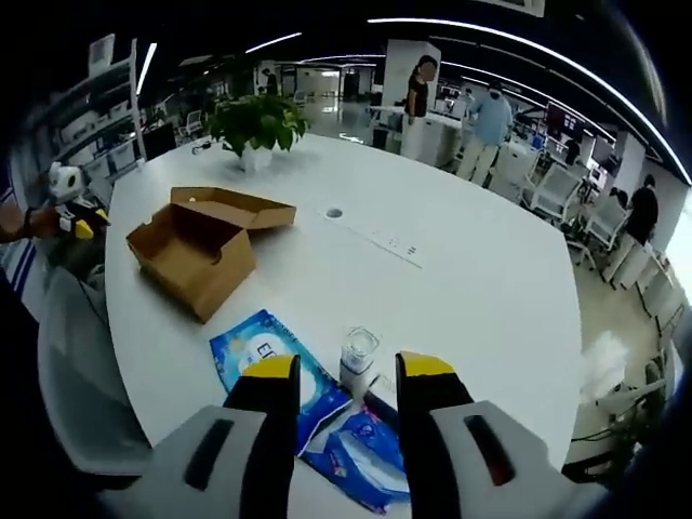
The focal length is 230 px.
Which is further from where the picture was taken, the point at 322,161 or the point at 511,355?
the point at 322,161

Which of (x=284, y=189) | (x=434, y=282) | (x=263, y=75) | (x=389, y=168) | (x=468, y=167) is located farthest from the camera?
(x=263, y=75)

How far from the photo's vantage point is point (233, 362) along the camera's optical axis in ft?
0.799

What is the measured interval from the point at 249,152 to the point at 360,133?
4099 mm

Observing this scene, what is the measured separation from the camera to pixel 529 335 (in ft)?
1.007

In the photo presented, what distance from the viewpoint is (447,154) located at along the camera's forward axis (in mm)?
2864

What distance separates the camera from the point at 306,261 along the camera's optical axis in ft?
1.421

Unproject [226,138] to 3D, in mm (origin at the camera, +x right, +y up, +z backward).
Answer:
(-417, 404, -632)

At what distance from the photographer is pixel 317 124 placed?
461.1 cm

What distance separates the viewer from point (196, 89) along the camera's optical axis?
11.465ft

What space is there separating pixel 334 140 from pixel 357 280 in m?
0.975

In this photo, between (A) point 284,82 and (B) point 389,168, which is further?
(A) point 284,82

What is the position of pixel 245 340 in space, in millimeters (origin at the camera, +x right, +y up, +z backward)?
(-136, -113, -269)

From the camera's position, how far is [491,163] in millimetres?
2055

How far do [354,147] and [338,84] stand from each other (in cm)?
537.4

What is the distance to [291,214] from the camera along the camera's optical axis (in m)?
0.474

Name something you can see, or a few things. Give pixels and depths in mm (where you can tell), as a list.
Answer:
- grey mesh chair [76, 368]
- big round white table [477, 270]: 430 mm

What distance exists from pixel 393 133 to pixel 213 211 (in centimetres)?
416.8
